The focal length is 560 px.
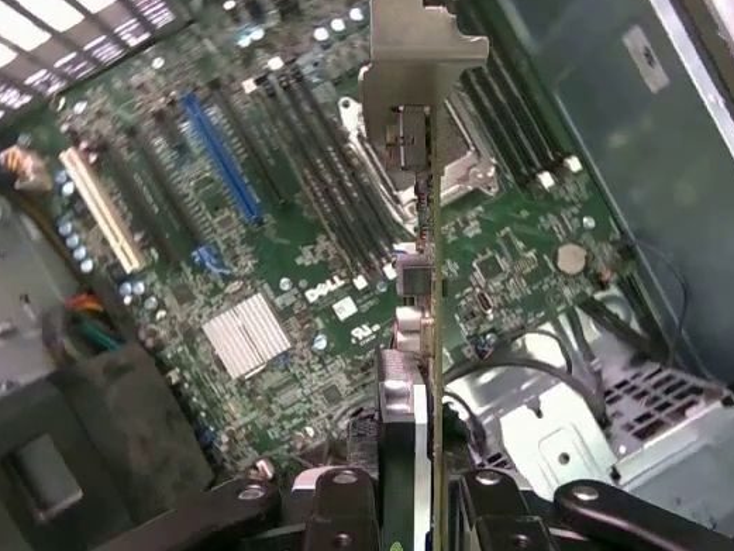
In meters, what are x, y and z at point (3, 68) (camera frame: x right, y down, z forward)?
(-0.201, -0.115, 0.306)

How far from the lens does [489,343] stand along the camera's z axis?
1.198 ft

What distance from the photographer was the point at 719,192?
246 mm

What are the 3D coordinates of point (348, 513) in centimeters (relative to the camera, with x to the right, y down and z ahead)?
(-0.3, 3.9, 9.2)

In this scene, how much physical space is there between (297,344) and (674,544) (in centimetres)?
29.8

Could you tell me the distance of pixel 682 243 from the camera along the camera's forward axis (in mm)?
304

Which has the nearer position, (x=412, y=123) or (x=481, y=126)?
(x=412, y=123)

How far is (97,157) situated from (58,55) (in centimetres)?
6.2

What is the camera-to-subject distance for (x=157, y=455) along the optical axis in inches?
11.68

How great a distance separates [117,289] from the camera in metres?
0.359

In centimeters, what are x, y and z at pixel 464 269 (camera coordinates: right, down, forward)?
(6.4, -0.4, 36.6)

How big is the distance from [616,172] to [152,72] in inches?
11.86

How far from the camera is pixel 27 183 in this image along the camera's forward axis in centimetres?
34.1

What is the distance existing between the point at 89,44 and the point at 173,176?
0.294 ft

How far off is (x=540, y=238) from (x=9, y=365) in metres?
0.309

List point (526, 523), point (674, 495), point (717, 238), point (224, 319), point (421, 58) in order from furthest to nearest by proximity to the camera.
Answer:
point (224, 319) > point (674, 495) > point (717, 238) > point (421, 58) > point (526, 523)

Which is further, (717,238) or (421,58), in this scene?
(717,238)

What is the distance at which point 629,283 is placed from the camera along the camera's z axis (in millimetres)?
378

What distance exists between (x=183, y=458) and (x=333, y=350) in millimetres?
110

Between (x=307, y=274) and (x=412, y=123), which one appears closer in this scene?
(x=412, y=123)

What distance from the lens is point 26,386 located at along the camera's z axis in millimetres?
243

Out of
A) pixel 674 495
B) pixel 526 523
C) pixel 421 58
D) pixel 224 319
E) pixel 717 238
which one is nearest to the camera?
pixel 526 523

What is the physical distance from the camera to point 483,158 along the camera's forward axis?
359 mm
